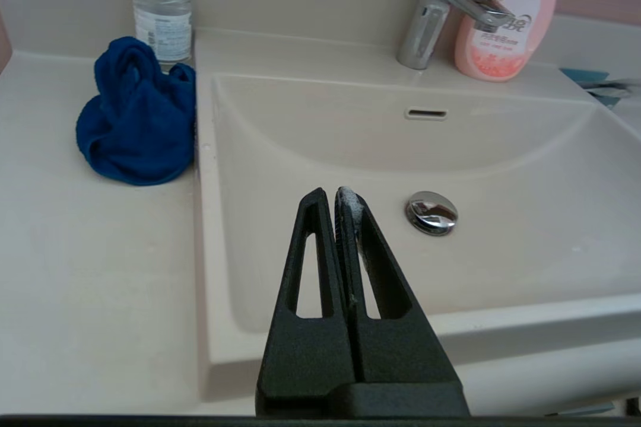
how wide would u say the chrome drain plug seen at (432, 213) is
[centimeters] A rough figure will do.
7
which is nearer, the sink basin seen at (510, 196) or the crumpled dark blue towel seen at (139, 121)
crumpled dark blue towel
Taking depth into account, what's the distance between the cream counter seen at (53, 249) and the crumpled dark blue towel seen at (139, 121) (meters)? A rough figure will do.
0.14
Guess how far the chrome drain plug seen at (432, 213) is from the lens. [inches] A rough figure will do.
20
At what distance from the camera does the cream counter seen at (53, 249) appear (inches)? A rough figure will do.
12
